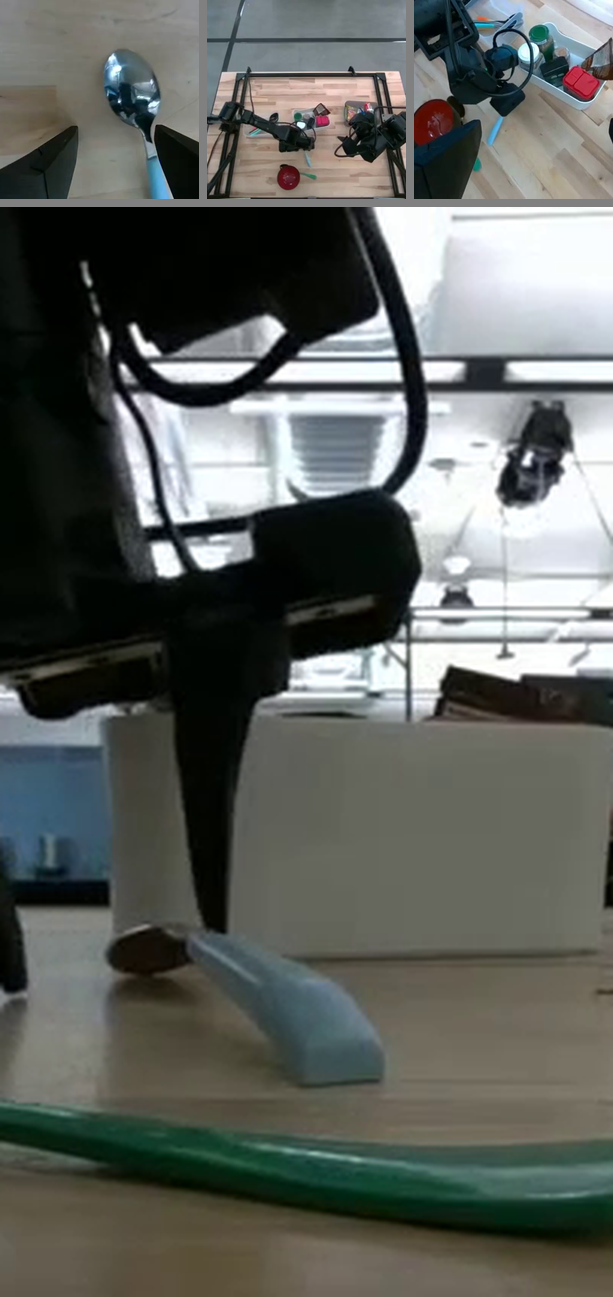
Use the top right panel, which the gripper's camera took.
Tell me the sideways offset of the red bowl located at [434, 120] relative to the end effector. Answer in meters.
left: 0.251 m
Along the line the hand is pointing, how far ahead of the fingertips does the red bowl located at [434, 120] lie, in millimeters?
around 295 mm
